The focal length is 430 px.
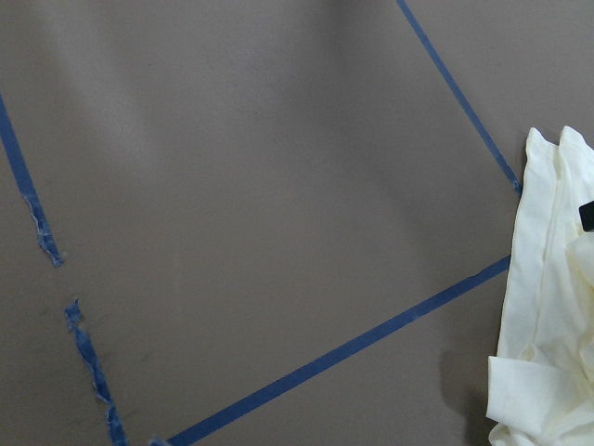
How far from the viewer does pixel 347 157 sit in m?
0.385

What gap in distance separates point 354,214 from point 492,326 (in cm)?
14.9

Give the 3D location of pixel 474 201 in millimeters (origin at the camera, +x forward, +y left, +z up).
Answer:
(400, -164, 23)

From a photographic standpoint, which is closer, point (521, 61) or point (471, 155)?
point (471, 155)

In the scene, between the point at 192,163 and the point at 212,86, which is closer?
the point at 192,163

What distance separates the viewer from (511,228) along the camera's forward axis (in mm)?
399

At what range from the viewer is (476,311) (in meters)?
0.363

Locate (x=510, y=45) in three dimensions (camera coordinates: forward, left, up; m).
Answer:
(0.482, -0.238, 0.201)

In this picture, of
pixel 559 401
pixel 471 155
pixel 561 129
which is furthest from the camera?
pixel 561 129

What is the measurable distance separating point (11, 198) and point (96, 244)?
0.226ft

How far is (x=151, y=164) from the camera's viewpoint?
0.341 m

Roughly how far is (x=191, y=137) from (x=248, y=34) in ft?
0.402

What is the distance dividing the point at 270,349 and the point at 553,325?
0.764ft

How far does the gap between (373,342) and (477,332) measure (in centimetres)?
9.2

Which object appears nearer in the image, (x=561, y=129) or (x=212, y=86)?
(x=212, y=86)

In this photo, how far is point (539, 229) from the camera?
0.388 m

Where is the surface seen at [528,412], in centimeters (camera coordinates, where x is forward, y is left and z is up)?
(32.0, -17.2, -13.9)

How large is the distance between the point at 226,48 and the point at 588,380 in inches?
16.22

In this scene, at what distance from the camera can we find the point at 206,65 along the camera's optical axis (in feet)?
1.254

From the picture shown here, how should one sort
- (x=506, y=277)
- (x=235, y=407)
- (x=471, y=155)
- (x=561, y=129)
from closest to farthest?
1. (x=235, y=407)
2. (x=506, y=277)
3. (x=471, y=155)
4. (x=561, y=129)

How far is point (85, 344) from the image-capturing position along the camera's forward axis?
0.953 ft

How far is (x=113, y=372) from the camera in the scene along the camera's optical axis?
0.948 ft

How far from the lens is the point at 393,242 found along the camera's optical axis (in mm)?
368
